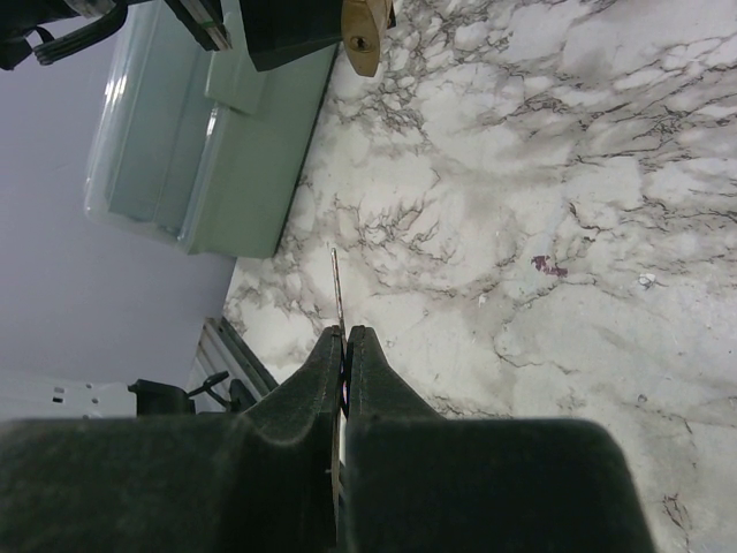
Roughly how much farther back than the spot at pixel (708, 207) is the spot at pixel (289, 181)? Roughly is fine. My estimate is 14 in.
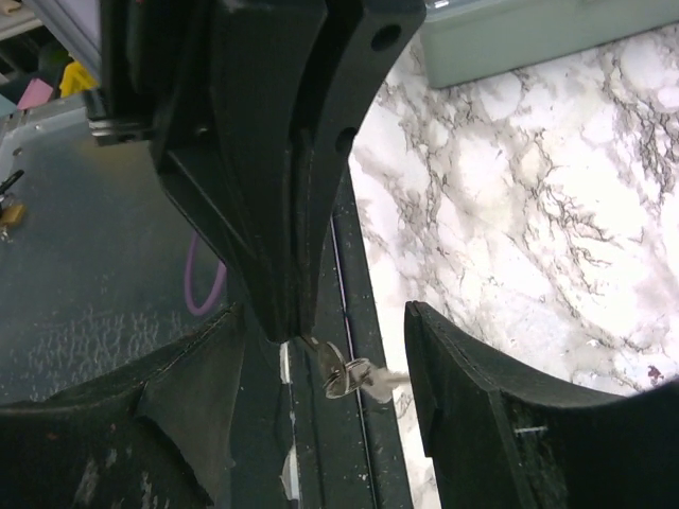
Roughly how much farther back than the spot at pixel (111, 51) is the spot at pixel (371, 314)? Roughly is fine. My estimate is 12 in.
